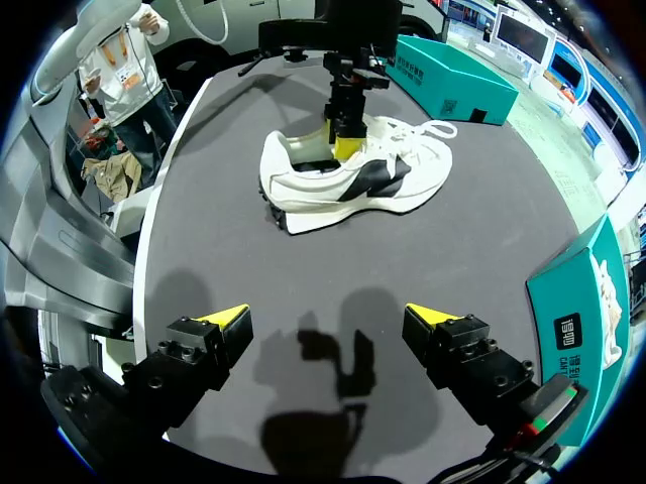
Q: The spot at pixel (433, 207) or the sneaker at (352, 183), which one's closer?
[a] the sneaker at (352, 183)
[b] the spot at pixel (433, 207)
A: a
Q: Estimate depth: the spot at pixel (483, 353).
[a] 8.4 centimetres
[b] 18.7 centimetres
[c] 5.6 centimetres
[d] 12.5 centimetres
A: c
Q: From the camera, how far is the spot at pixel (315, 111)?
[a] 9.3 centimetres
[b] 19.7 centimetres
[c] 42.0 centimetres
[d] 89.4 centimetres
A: c
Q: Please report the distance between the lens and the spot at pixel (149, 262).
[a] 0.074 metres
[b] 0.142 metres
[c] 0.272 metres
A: c
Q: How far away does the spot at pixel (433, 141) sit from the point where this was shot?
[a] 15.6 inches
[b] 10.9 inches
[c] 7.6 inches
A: b
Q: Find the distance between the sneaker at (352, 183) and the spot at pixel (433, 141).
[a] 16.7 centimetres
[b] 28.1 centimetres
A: a
